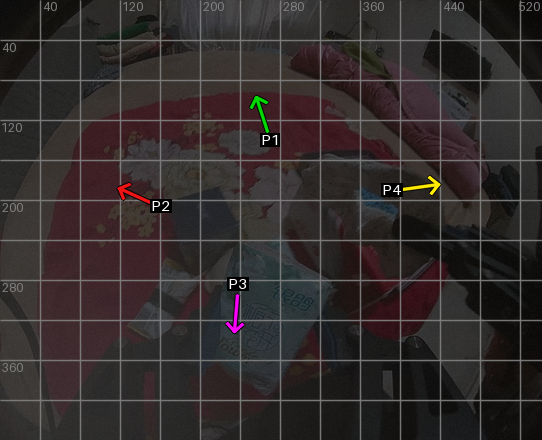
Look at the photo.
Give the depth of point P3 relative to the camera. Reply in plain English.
About 92 mm from the camera.
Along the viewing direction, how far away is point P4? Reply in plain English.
Estimated at 532 mm.
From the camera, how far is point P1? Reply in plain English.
Point P1 sits about 552 mm away.
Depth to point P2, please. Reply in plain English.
309 mm.
